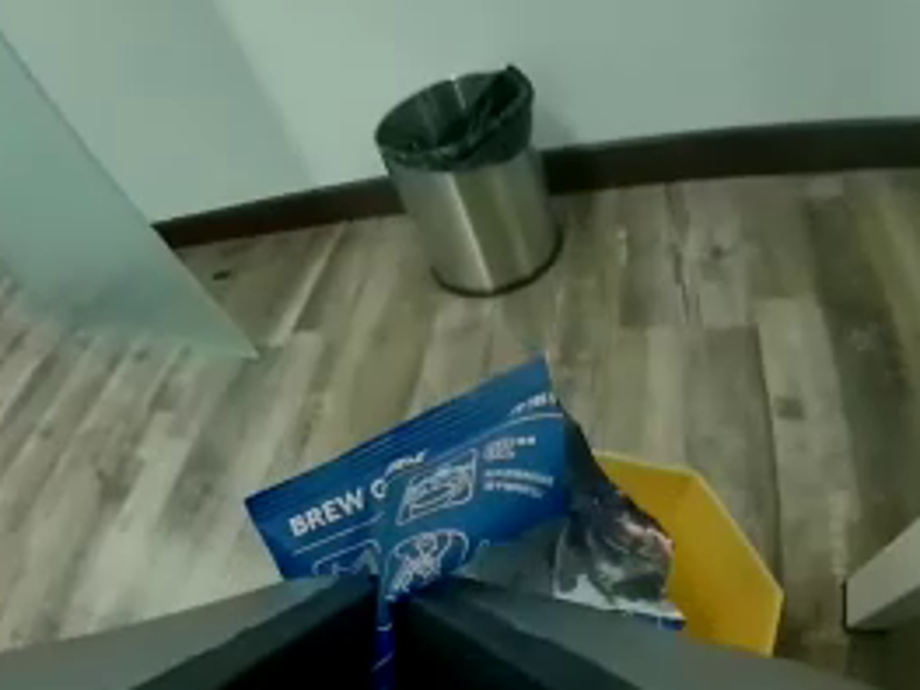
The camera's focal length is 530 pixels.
estimated width of the trash can at column 470, row 113 (centimeters) = 21.6
the trash can at column 470, row 113 end-to-end length (centimeters) = 35.3
